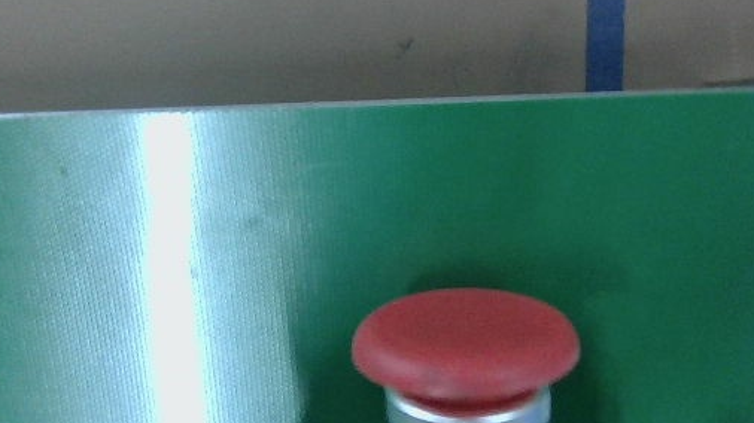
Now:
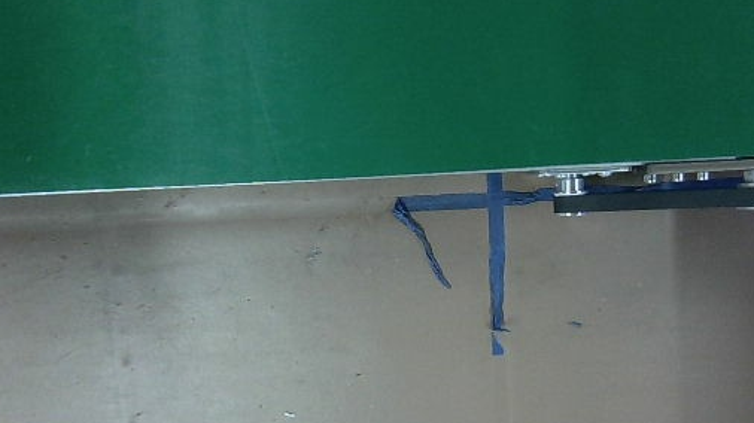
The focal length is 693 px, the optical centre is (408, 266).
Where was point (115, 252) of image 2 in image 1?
out of view
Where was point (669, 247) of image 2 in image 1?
out of view
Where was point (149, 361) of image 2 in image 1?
out of view
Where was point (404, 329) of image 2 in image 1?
out of view
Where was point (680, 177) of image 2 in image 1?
out of view
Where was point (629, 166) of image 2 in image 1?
out of view
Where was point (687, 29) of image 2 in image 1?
out of view
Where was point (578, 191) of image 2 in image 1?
out of view
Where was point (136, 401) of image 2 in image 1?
out of view
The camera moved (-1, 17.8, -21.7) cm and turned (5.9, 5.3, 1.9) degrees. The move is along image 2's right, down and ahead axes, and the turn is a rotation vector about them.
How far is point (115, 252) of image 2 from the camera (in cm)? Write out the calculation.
Same point in image 1: out of view, so can't triangulate
Depth: about 44.4 cm
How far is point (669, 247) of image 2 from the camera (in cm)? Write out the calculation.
Same point in image 1: out of view, so can't triangulate
Depth: about 44.8 cm
